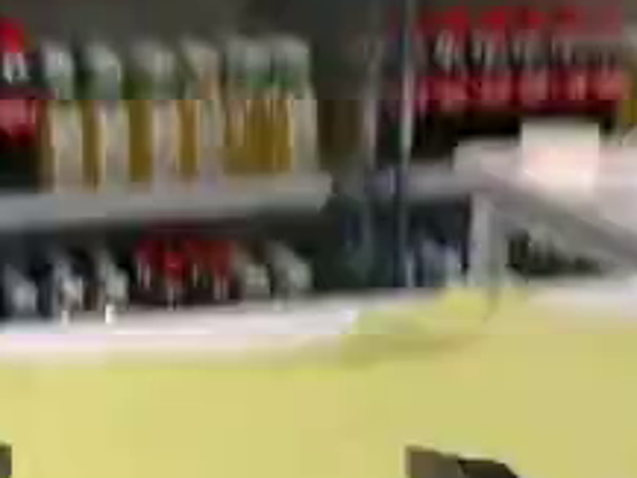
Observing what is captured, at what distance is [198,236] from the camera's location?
161.5 centimetres

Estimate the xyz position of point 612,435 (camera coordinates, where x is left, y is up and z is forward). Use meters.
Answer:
(-0.157, -0.108, 0.566)

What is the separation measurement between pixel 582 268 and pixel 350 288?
382mm

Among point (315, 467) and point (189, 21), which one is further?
point (189, 21)

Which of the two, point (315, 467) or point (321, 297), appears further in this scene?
point (321, 297)

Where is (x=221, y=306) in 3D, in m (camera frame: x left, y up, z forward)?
(0.155, -0.105, 1.502)

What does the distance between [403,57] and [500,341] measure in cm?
77.9

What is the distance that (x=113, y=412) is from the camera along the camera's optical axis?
22.15 inches

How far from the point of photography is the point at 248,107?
1.479m

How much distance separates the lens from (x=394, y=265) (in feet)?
4.885

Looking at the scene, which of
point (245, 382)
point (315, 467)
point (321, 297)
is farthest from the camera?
point (321, 297)

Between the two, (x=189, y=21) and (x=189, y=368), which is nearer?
(x=189, y=368)

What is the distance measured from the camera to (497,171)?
1323 millimetres

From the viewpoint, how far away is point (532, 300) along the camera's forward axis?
31.59 inches

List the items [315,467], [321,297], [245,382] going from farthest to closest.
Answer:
[321,297] → [245,382] → [315,467]

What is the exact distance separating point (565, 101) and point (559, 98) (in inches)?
0.55

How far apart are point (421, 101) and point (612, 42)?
37.1 cm

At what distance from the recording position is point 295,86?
4.918 feet

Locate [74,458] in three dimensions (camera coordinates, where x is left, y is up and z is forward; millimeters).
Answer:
(131, -118, 506)

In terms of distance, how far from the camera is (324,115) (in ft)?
5.014

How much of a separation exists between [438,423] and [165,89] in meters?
0.961

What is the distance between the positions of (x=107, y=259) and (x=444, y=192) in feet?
1.778

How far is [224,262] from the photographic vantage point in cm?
155.1
